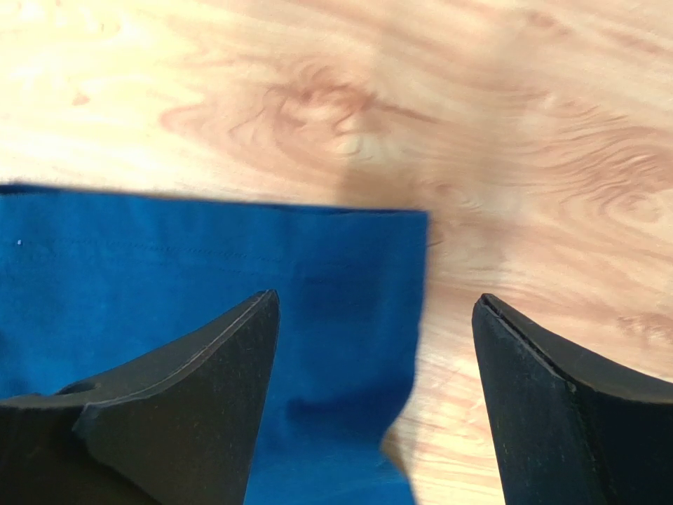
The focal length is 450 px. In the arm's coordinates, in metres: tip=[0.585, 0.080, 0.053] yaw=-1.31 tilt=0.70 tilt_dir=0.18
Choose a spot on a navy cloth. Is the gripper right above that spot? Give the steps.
Navy cloth: pixel (115, 268)
Going straight down, the gripper lands at: (370, 281)
Error right in the picture ≈ -0.098 m
Error up in the picture ≈ 0.006 m
Picture right, in the arm's axes = (cos(yaw), sin(yaw)) = (cos(-1.31), sin(-1.31)) = (0.258, -0.966)
Picture up, in the arm's axes = (-sin(yaw), cos(yaw)) = (0.966, 0.258)
Move = error right × picture right + error up × picture up = -0.098 × (0.258, -0.966) + 0.006 × (0.966, 0.258) = (-0.019, 0.096) m
New position = tip + move = (0.585, 0.080) + (-0.019, 0.096) = (0.566, 0.176) m
Distance to move = √((-0.019)² + 0.096²) = 0.098 m
Lined up (within 0.02 m)? 0.098 ≥ 0.02, so no
